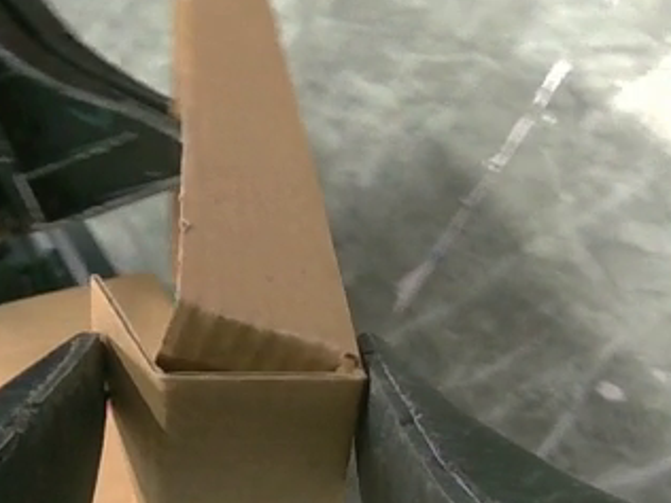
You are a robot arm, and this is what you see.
Operator: How far do you reckon the spot at pixel <404, 421> is from the spot at pixel <351, 49> (mm)?
Robot: 297 millimetres.
Operator: Tell me how far it is between the spot at pixel <351, 374> and the spot at pixel <463, 353>. Use mm.
Robot: 173 millimetres.
Operator: Please verify whether the lens is less than 83 millimetres from the spot at pixel <351, 374>. Return a boolean.
Robot: False
Operator: Quick one: depth of the spot at pixel <463, 353> (mm)?
Robot: 299 millimetres.
Operator: Measured from the camera, is the spot at pixel <404, 421> farther than the spot at pixel <351, 49>? Return a boolean.
Robot: False
